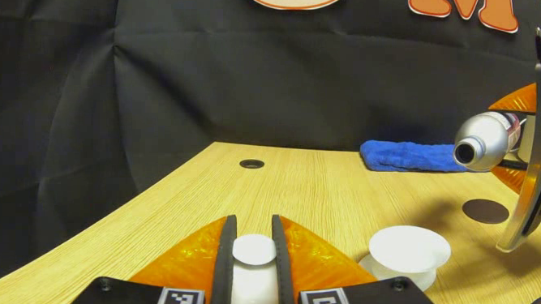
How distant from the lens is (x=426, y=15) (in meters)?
0.456

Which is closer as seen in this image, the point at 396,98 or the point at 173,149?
the point at 396,98

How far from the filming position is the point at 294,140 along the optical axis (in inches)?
27.23

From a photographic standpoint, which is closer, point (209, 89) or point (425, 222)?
point (425, 222)

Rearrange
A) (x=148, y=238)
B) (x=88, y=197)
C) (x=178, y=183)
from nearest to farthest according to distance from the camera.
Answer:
1. (x=148, y=238)
2. (x=178, y=183)
3. (x=88, y=197)

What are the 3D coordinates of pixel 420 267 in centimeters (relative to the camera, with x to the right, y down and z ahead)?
(13.4, 12.3, 18.4)

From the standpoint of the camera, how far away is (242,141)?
28.31 inches

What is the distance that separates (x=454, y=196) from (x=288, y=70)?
1.623ft

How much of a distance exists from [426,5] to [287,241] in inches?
25.37

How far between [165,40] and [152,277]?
64.0 cm

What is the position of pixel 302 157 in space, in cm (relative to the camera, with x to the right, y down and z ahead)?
(8.3, 1.8, 66.5)

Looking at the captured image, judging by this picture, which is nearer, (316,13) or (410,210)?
(410,210)

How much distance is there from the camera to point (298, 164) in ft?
2.016

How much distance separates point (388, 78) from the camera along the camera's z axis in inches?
22.14

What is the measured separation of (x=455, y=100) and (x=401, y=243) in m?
0.539

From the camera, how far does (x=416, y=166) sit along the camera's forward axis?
0.541 m

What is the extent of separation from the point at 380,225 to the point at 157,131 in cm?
59.7

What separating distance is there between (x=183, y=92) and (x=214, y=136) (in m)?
0.165

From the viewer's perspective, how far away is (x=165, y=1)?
0.513 metres

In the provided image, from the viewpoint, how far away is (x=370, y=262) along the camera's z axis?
22.3 centimetres

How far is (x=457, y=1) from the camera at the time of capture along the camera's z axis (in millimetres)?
395

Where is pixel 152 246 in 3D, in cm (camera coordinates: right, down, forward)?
(-13.9, 13.7, 27.9)

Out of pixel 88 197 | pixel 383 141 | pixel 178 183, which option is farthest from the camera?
pixel 383 141
